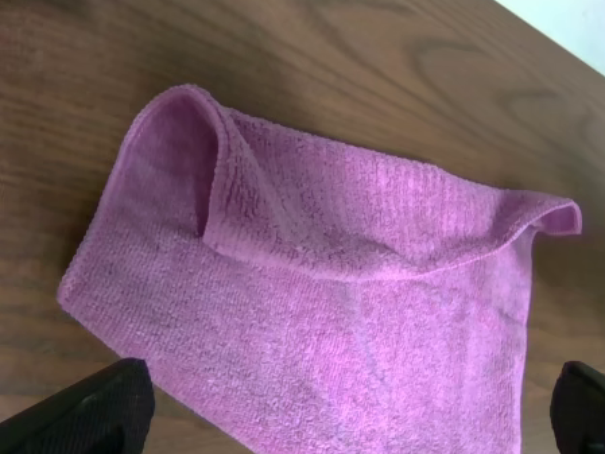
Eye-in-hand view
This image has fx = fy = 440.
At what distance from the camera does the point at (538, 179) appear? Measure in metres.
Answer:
Around 0.375 metres.
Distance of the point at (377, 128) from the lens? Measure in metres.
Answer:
Around 0.288 metres.
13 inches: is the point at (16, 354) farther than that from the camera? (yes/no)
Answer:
No.
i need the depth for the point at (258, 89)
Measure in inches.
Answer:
Around 9.8 inches.
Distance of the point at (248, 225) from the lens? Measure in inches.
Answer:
Around 7.7 inches.
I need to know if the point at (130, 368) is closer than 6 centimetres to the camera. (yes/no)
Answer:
No.
